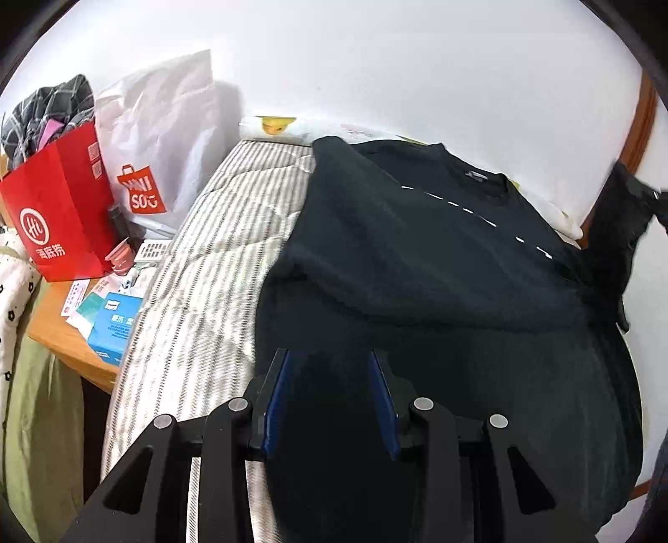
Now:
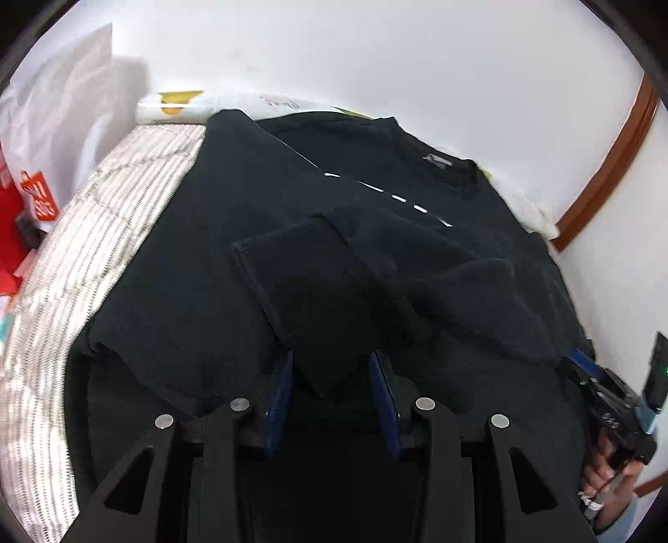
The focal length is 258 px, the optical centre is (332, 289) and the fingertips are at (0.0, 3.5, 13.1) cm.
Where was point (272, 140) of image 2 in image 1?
[368, 160]
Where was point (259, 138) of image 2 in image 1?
[360, 159]
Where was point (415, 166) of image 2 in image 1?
[461, 179]
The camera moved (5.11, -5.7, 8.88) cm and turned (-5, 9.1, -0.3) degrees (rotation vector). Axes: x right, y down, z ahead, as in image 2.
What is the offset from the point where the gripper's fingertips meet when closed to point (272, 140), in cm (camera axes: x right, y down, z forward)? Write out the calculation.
Same point in image 1: (368, 160)
Lens distortion: too large to triangulate
Depth ≈ 19.1 cm
Right of the camera ≈ -5.2 cm
Down from the camera ≈ -12.8 cm
Offset = (right, down, depth) - fingertips = (-5.2, -12.8, 19.1) - (0.0, 3.5, 13.1) = (-5.2, -16.3, 6.0) cm
Is that point where the fingertips would close? no
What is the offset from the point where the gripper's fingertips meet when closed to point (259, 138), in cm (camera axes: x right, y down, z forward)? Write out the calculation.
Same point in image 1: (360, 159)
Lens distortion: too large to triangulate
Depth ≈ 18.6 cm
Right of the camera ≈ -6.2 cm
Down from the camera ≈ -12.8 cm
Offset = (right, down, depth) - fingertips = (-6.2, -12.8, 18.6) - (0.0, 3.5, 13.1) = (-6.2, -16.3, 5.5) cm
Is that point where the fingertips would close? no
